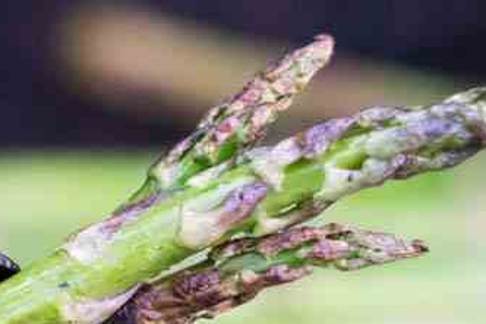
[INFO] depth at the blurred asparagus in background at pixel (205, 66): 54.0 cm.
